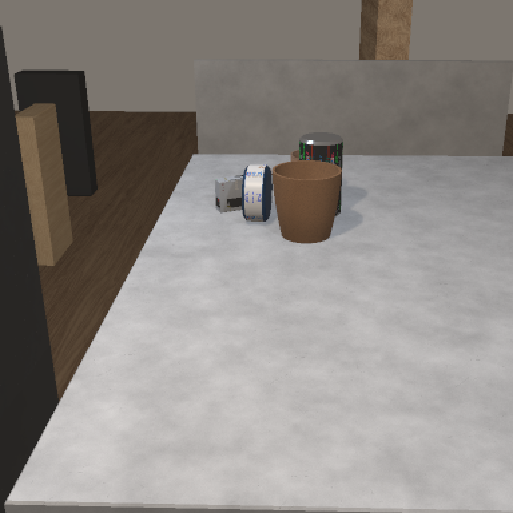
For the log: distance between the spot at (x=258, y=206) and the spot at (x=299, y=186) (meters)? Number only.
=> 0.10
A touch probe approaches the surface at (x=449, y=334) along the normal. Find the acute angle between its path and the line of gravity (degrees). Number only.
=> 0
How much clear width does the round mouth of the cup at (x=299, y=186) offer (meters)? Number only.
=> 0.09
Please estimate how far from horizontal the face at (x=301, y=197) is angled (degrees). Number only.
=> 84
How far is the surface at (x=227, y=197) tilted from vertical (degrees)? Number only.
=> 0
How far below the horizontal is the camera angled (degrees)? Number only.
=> 24
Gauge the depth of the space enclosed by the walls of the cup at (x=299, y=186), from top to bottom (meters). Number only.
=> 0.09
